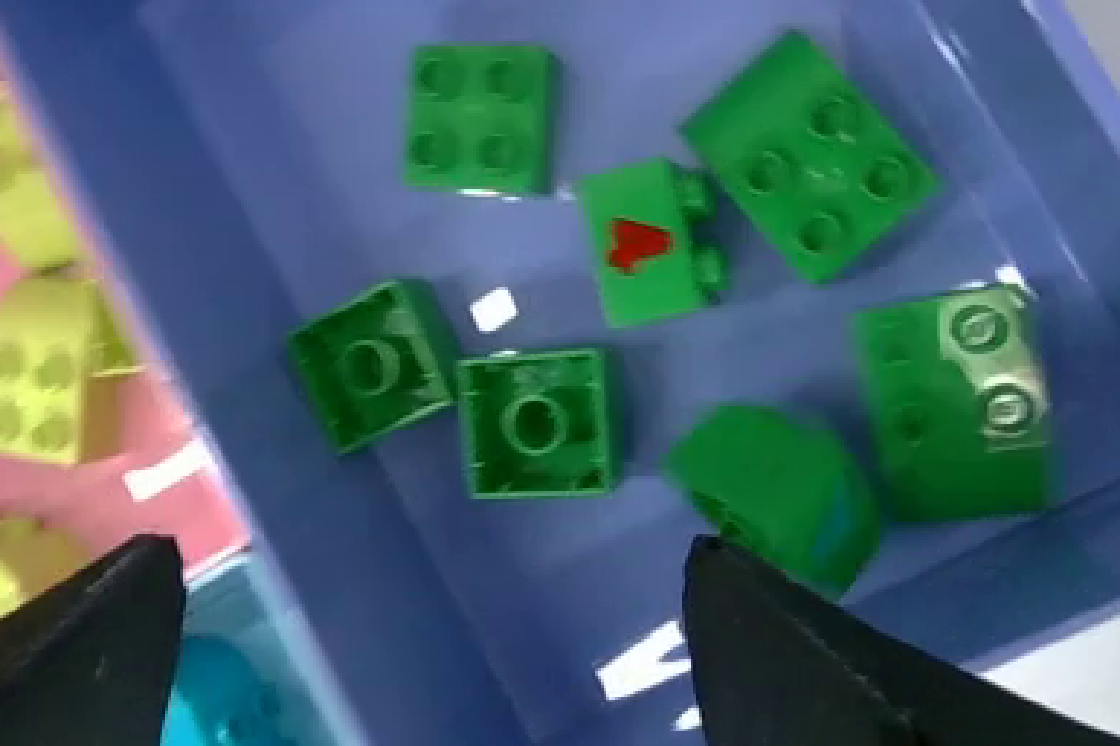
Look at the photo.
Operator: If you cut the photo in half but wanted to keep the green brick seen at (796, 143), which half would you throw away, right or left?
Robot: left
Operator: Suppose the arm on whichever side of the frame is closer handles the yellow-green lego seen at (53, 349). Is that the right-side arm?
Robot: no
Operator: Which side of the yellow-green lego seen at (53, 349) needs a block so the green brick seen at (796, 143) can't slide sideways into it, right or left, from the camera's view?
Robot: right
